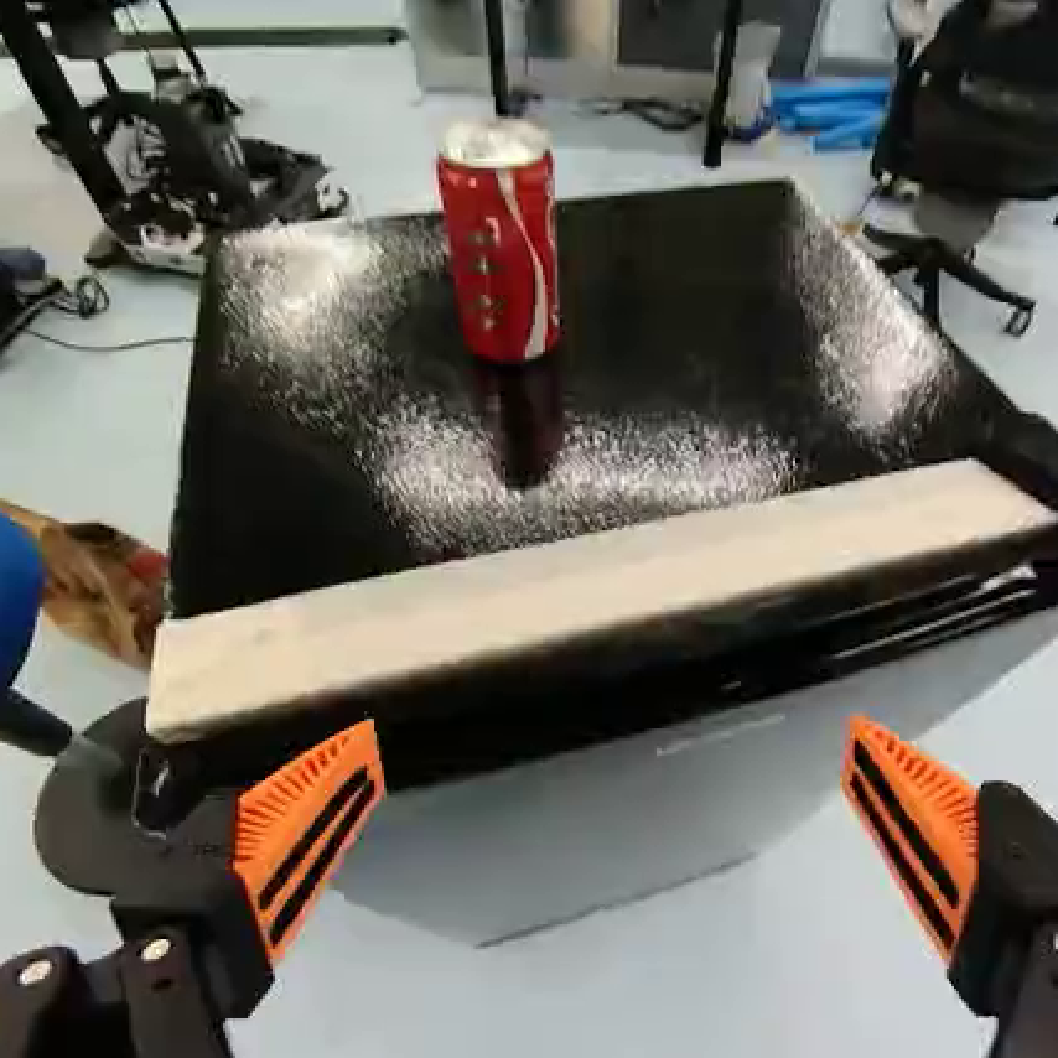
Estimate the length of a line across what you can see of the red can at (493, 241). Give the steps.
Physical span ~ 5.4 cm
Edges: (449, 243), (553, 239)
Span in the image = sqrt((553 - 449)**2 + (243 - 239)**2) = 104 px
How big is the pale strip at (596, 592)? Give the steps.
Physical span ~ 42.8 cm
Edges: (152, 685), (1035, 501)
Span in the image = sqrt((1035 - 152)**2 + (685 - 501)**2) = 902 px
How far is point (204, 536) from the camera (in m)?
0.281
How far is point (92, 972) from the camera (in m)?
0.104
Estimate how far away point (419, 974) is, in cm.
83.6
